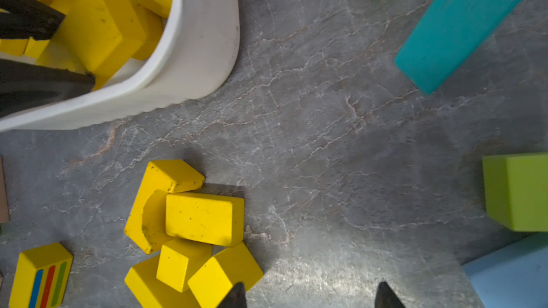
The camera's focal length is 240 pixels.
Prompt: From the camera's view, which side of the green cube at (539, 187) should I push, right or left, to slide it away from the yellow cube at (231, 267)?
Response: left

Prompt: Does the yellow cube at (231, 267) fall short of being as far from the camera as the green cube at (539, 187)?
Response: no

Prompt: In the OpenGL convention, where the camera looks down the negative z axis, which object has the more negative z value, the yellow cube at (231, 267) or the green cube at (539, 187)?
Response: the yellow cube

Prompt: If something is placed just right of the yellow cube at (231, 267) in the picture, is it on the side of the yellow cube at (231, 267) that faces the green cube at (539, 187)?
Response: yes

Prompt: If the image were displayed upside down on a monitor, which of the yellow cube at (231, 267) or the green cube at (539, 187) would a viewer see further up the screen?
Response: the yellow cube

